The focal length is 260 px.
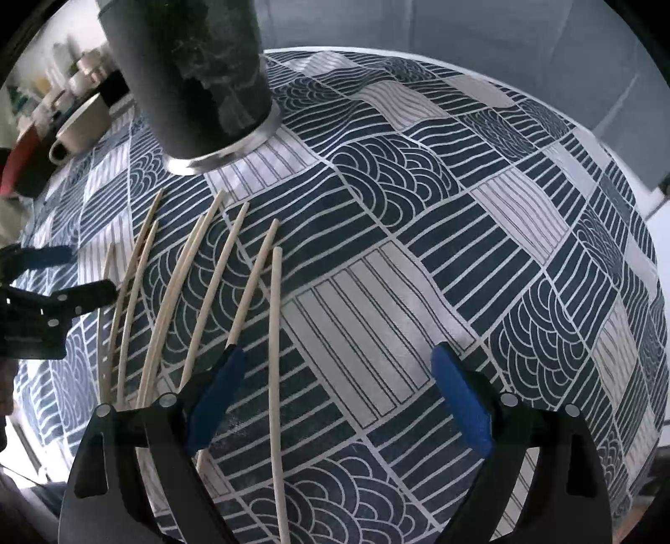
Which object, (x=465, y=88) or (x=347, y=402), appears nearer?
(x=347, y=402)

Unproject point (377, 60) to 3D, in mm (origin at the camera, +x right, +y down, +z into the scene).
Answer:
(58, -287, 246)

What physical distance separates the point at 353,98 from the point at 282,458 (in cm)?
27.8

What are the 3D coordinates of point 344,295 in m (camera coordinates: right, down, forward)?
(0.005, 0.008, 0.129)

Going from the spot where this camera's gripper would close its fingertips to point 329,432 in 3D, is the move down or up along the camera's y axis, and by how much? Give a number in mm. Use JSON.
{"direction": "down", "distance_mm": 34}

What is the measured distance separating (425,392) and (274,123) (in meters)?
0.22

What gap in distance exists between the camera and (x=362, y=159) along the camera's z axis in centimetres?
16.5

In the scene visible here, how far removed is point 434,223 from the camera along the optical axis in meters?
0.14

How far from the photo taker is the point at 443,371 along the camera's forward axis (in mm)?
97

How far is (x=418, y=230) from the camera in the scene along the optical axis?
0.14 meters

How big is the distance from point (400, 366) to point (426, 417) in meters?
0.03

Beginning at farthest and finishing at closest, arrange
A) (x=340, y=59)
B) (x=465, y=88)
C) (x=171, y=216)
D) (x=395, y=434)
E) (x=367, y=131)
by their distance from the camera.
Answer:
(x=340, y=59), (x=465, y=88), (x=367, y=131), (x=171, y=216), (x=395, y=434)

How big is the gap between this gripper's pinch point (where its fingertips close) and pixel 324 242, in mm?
57

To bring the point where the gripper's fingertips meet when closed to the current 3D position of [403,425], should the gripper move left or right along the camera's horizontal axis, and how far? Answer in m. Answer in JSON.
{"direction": "right", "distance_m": 0.031}

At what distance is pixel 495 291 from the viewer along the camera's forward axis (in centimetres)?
12.6

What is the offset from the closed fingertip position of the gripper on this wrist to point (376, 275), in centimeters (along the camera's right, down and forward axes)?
(2.1, -3.8, 0.3)

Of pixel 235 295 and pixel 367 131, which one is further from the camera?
pixel 367 131

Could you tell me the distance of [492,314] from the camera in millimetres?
121

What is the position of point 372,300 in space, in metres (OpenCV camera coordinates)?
(0.019, 0.011, 0.127)

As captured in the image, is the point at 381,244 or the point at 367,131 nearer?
the point at 381,244

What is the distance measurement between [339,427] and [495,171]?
0.679 ft

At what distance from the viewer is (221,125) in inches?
5.77

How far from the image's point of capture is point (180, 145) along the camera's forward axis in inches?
5.95

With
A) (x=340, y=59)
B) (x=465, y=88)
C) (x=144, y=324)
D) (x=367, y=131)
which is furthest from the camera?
(x=340, y=59)

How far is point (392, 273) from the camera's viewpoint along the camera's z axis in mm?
132

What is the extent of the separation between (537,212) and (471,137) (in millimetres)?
88
